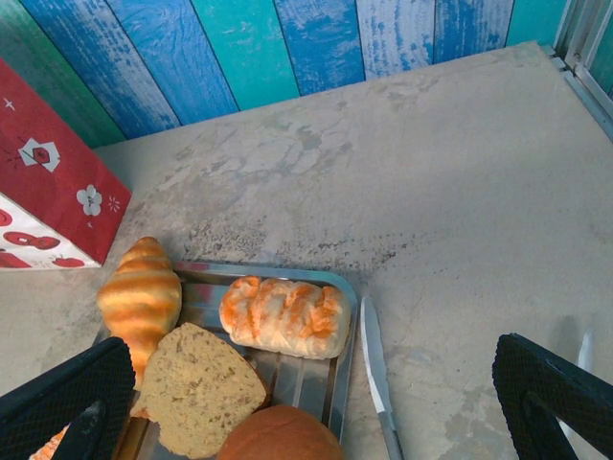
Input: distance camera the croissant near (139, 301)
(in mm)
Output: About 346 mm.
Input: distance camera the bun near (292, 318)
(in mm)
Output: About 292 mm.
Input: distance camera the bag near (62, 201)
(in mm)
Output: About 395 mm.
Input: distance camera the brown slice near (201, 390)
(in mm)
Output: About 309 mm.
